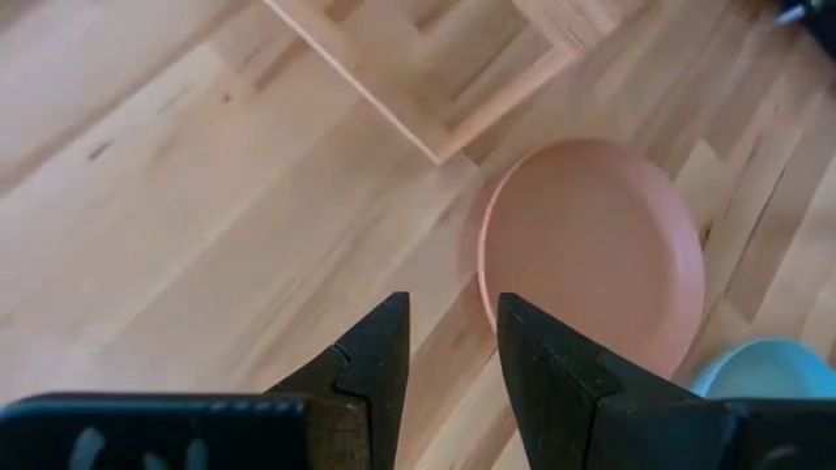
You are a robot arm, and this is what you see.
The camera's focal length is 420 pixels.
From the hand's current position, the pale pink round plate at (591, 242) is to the right.
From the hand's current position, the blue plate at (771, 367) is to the right.
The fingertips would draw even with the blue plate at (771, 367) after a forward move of 20.1 centimetres.
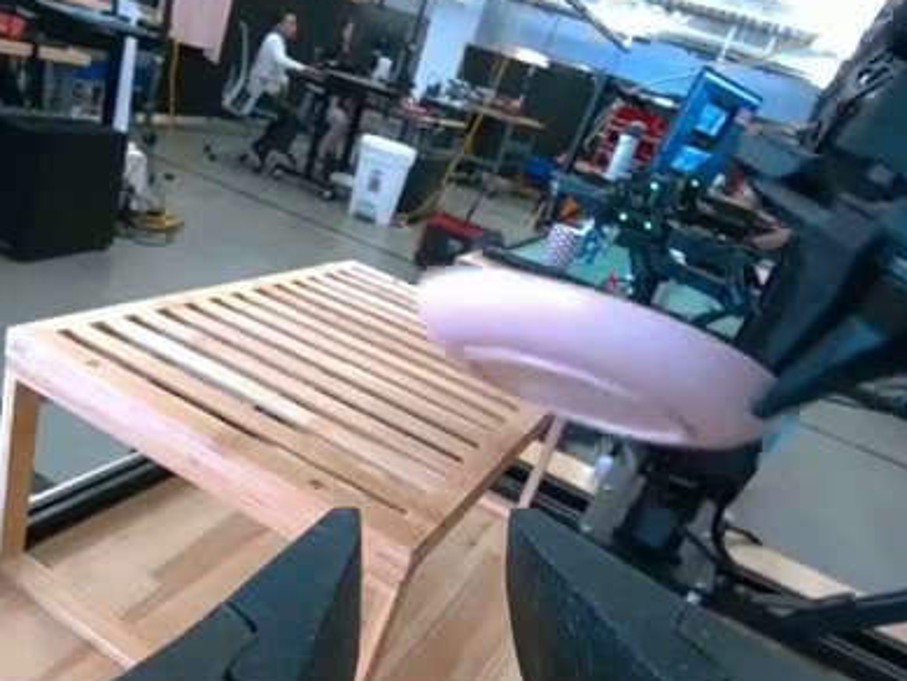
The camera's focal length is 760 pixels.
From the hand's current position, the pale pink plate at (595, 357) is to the right.
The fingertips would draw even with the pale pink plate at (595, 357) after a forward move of 20.5 centimetres.
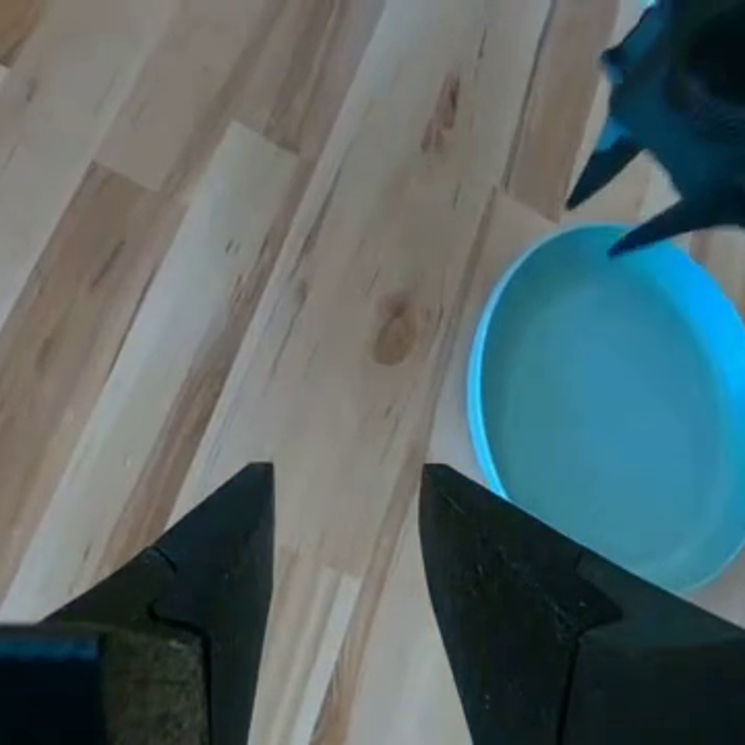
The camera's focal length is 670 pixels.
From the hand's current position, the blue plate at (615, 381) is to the right.
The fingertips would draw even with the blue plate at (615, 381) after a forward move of 23.7 centimetres.
